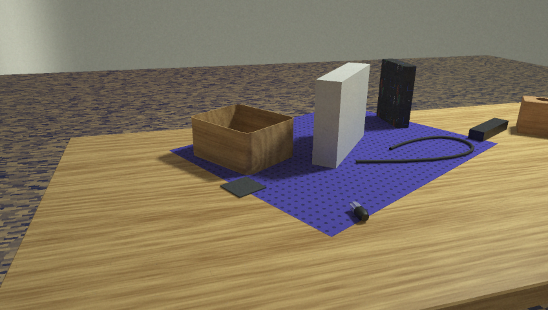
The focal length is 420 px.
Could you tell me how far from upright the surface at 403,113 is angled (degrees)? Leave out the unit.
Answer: 0
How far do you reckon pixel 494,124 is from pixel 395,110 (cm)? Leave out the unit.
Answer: 19.5
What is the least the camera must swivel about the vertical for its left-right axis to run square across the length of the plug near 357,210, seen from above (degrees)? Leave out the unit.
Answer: 16
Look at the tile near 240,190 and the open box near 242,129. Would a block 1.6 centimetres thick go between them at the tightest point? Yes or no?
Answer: No
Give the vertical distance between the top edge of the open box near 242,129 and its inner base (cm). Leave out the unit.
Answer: 6.7
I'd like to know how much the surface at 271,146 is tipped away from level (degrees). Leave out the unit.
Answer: 90
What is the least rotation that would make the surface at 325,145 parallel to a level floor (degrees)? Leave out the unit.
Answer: 90
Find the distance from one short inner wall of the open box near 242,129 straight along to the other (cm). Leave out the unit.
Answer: 13.5
